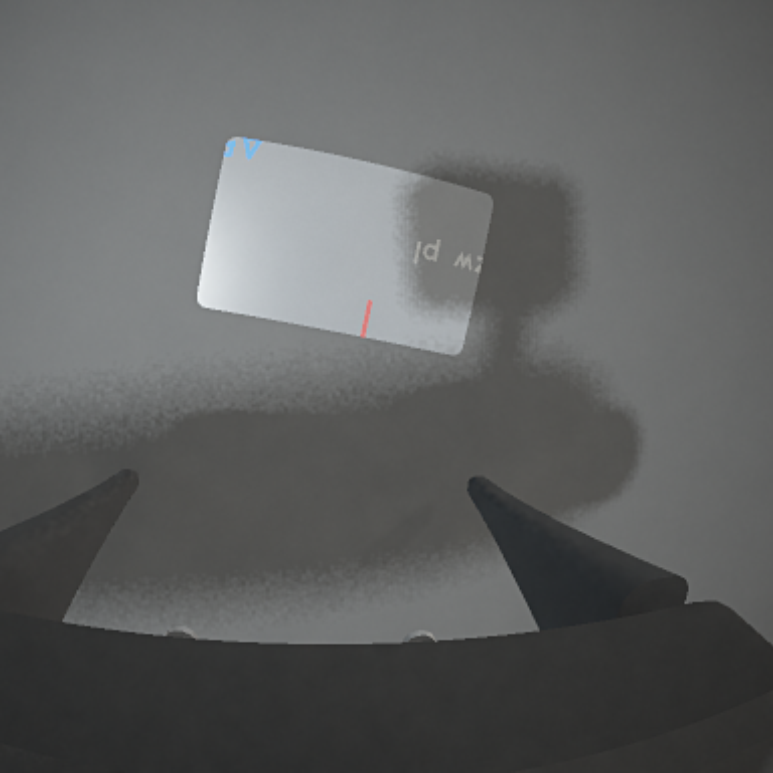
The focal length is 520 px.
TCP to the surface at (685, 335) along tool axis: 0.011 meters
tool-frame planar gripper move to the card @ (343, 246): Right: 0.012 meters, then up: 0.075 meters
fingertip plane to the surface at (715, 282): 0.011 meters
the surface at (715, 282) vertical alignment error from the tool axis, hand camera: Up: 0.073 meters
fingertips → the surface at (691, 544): 0.190 meters
